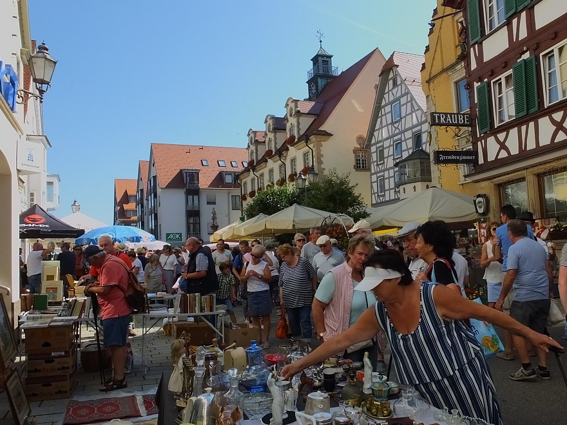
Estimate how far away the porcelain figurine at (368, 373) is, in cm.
306.1
